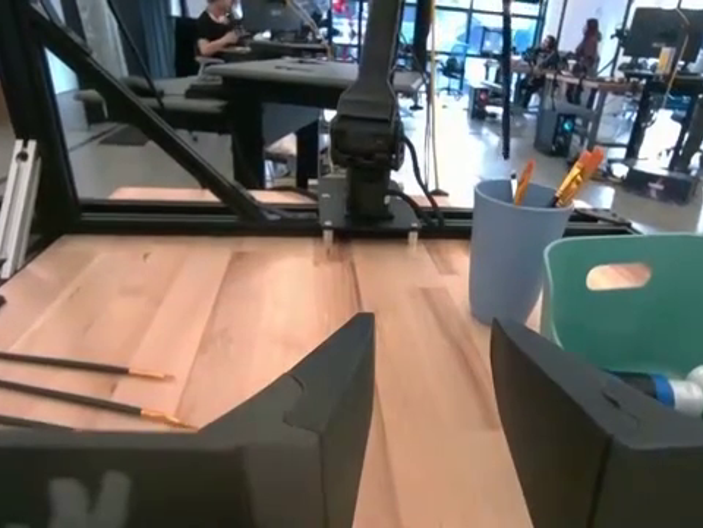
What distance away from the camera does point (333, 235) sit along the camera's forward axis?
589 mm

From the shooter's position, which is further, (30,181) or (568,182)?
(30,181)

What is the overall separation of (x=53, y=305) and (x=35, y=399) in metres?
0.130

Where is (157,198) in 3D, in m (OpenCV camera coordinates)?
(-0.271, -0.092, 0.693)

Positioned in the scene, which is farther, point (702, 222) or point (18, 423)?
point (702, 222)

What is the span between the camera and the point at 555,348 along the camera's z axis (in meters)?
0.085

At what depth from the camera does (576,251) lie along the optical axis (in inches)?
12.02

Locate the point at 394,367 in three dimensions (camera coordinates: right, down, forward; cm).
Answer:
(3.5, 8.2, 37.5)

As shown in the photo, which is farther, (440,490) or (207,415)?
(207,415)

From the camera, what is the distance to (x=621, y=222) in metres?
0.648

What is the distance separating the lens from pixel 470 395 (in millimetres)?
347

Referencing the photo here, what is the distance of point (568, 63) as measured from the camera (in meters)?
4.683

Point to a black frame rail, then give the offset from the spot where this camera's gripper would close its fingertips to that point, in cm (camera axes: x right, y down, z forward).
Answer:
(223, 213), offset (-18.1, -8.3, 51.1)

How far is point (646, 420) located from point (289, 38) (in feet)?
12.898

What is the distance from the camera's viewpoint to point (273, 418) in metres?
0.062

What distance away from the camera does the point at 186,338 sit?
0.403 metres

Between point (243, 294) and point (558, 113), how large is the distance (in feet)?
16.549

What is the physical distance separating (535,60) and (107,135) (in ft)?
13.908
